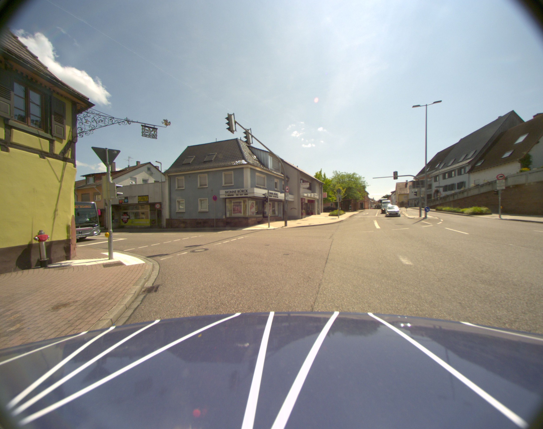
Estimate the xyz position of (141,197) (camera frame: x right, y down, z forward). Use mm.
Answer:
(-17333, -2471, 25131)

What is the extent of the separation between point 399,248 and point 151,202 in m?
26.9

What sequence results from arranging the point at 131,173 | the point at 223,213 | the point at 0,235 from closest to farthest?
the point at 0,235
the point at 223,213
the point at 131,173

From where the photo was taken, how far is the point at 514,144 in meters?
29.2

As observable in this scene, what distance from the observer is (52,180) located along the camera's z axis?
22.2 feet

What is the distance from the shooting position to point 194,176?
21.8 metres

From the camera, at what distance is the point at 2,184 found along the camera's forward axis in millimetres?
5482

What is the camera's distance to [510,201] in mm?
22680

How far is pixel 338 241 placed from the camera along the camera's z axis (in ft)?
32.9

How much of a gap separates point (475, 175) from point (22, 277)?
5384 centimetres

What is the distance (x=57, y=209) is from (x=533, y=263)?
1506cm

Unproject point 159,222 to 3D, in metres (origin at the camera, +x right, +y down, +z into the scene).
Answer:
(-16.66, 0.84, 28.00)

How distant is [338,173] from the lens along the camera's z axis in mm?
50608

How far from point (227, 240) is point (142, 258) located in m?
4.76

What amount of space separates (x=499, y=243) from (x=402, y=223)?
1016 centimetres

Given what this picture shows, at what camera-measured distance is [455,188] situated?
39.8 meters

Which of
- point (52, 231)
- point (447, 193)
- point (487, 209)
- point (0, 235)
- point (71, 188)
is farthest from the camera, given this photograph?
point (447, 193)

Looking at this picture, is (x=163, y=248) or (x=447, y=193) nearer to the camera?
(x=163, y=248)

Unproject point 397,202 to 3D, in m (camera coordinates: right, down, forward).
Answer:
(50.03, -5.67, 76.10)

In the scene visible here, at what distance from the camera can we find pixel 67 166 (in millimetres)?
7324

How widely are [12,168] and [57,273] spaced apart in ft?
11.2

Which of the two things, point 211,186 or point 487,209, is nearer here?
point 211,186

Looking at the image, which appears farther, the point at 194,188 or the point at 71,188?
the point at 194,188
